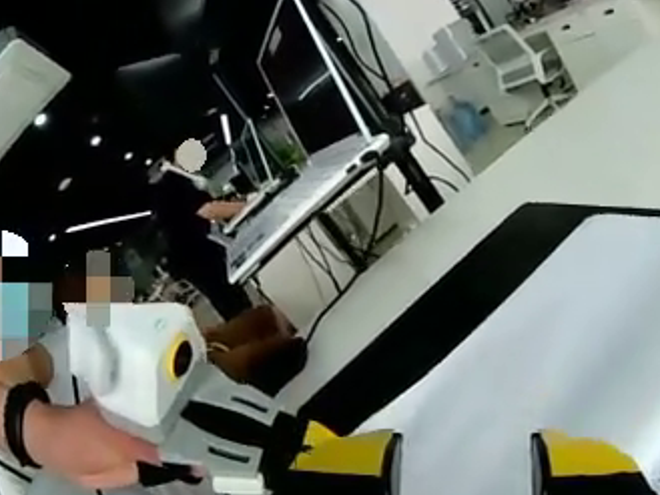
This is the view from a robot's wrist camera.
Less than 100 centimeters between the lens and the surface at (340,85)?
Yep.
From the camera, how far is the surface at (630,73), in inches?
21.6 inches.
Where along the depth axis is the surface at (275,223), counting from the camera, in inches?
21.6 inches.
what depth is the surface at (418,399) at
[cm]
27.5 centimeters.
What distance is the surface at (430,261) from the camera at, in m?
0.460 meters.
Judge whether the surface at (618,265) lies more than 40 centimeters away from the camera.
Nope.
